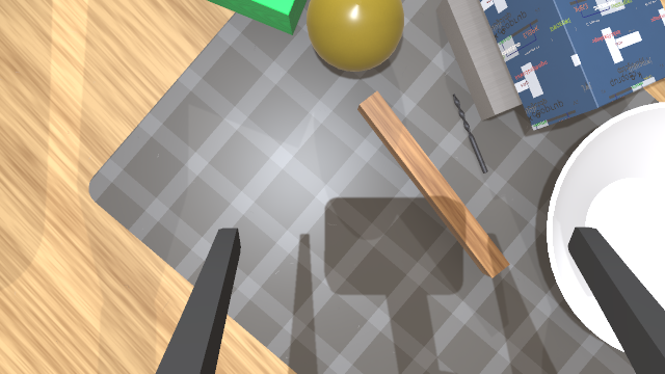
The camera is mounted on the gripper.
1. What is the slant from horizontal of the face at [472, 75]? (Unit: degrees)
about 89°
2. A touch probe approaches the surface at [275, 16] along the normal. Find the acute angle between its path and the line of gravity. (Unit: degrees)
about 90°
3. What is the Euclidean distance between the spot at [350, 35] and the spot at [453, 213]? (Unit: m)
about 0.130m
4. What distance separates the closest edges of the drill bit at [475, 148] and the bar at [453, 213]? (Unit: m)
about 0.027m
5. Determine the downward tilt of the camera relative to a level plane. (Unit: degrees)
about 89°
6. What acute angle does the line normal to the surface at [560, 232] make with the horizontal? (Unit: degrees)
about 46°
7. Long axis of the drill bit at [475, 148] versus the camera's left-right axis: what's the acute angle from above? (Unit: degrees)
about 68°
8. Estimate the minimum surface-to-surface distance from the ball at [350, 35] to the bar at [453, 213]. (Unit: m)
about 0.015m
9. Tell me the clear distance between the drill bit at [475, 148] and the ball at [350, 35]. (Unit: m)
about 0.054m
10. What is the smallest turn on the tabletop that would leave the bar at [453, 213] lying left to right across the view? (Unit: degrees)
about 53°
